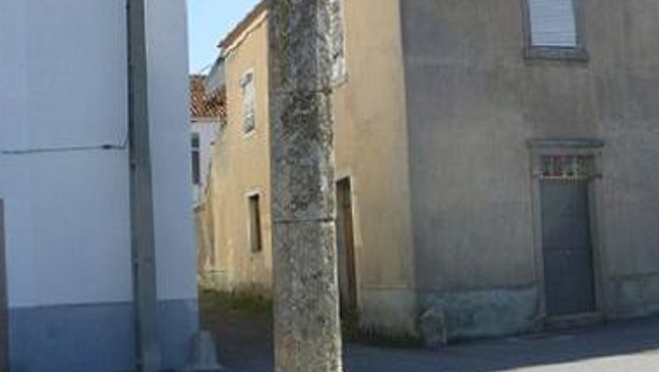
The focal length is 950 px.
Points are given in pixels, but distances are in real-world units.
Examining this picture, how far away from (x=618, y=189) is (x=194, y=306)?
23.2ft

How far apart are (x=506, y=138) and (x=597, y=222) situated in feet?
6.67

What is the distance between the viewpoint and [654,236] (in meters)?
15.5

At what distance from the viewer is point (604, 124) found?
50.5 ft

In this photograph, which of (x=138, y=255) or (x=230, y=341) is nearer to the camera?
(x=138, y=255)

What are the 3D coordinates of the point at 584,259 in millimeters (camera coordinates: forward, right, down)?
(15087, 3999, 1151)

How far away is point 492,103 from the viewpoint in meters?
14.6

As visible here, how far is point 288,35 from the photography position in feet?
17.2

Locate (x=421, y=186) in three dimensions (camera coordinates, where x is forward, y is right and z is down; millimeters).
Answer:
(13817, 1316, 2)

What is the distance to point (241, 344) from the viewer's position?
48.4 ft

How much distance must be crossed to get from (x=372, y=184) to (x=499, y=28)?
3075mm

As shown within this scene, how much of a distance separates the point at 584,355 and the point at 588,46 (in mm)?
5722

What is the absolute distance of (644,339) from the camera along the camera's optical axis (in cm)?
1291

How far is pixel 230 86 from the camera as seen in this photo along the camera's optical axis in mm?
22188

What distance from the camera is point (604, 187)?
1515 centimetres

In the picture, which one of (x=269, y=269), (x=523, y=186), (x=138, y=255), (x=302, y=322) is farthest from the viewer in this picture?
(x=269, y=269)

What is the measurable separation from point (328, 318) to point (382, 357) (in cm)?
781

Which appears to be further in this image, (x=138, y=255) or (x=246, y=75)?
(x=246, y=75)

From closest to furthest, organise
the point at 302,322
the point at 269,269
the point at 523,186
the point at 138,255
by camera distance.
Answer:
1. the point at 302,322
2. the point at 138,255
3. the point at 523,186
4. the point at 269,269

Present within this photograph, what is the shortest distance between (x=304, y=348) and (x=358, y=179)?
10514 millimetres

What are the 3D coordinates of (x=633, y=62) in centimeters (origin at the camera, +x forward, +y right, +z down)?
(1574, 495, -201)

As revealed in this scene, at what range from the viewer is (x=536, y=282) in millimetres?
14447
